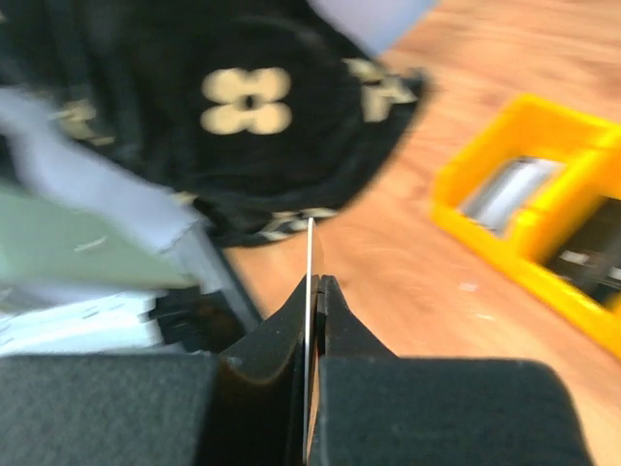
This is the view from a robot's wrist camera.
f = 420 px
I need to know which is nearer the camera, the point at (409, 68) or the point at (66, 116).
The point at (66, 116) is closest.
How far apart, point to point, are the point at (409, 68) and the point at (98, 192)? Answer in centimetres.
About 59.3 cm apart.
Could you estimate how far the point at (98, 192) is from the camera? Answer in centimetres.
74.7 cm.
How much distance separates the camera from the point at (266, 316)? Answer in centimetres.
62.0 cm.
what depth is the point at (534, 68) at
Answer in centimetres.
58.5 cm.
